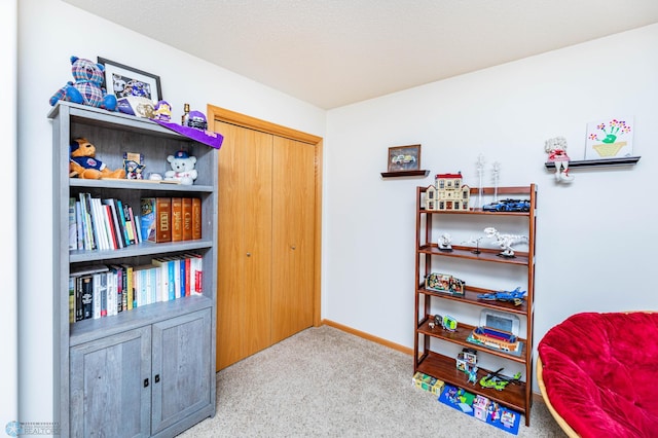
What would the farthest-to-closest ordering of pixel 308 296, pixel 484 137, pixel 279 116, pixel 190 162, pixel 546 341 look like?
pixel 308 296
pixel 279 116
pixel 484 137
pixel 190 162
pixel 546 341

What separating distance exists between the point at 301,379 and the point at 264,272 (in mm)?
962

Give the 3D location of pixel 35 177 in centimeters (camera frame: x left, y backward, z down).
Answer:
(152, -152, -22)

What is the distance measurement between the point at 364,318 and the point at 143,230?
2152 mm

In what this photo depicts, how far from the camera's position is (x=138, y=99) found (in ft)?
5.27

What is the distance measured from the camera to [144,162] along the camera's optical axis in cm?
188

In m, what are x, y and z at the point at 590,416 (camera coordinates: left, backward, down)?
(-0.97, -1.09, 0.74)

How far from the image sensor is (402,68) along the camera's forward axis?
2.24 meters

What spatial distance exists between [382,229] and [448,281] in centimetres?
81

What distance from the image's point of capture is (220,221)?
2359 mm

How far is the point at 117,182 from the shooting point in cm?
147

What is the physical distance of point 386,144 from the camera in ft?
9.22

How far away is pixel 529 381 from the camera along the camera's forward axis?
1.89 m

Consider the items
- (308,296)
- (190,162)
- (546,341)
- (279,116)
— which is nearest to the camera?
(546,341)

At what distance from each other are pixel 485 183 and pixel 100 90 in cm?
252

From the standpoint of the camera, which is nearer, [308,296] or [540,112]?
[540,112]

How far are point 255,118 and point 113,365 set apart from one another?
6.47ft

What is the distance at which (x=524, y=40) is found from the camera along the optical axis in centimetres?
186

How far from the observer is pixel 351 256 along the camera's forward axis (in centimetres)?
310

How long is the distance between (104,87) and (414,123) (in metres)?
2.26

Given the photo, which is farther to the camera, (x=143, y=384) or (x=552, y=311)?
(x=552, y=311)

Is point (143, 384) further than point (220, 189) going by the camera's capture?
No

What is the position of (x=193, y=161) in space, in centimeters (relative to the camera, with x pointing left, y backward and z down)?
(90, -195, -38)
